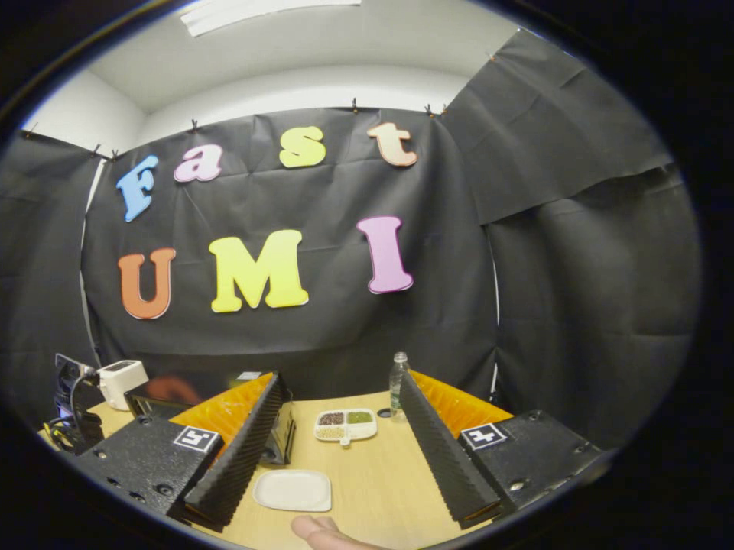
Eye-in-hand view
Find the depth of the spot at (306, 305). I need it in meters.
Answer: 0.811 meters.
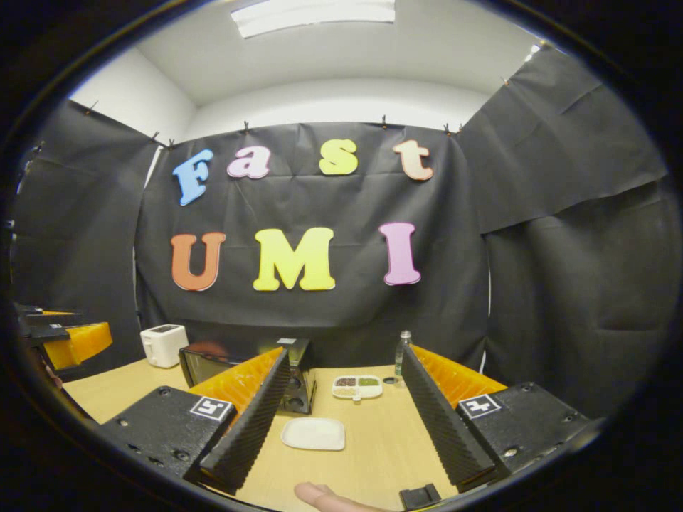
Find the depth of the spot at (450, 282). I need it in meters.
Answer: 0.958 meters.
